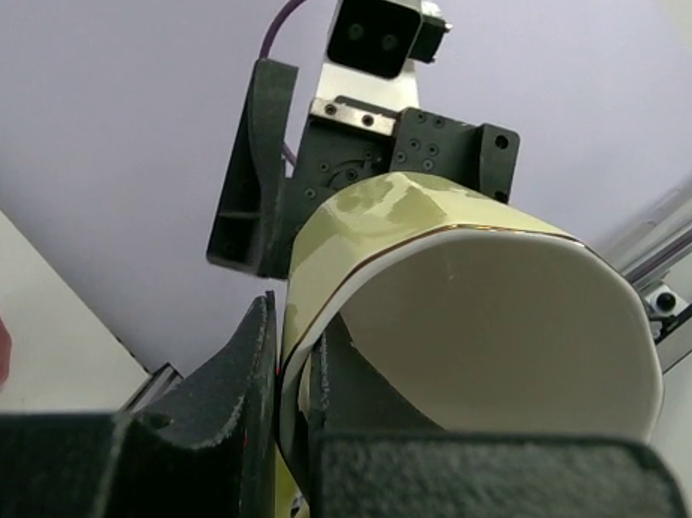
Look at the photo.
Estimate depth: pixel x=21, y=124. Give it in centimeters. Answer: 80.3
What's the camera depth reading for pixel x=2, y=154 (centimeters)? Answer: 81.2
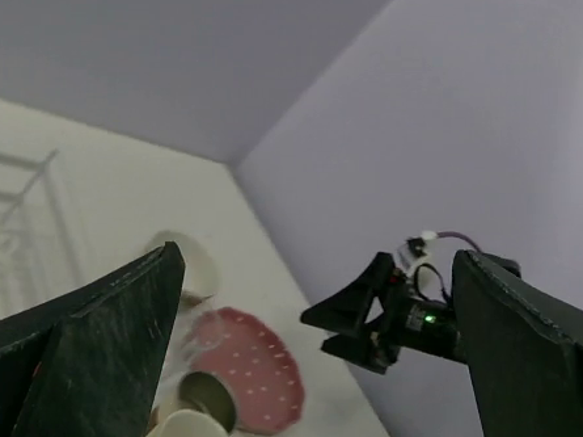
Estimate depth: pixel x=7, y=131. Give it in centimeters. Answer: 74.9
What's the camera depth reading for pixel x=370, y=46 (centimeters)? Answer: 105.3
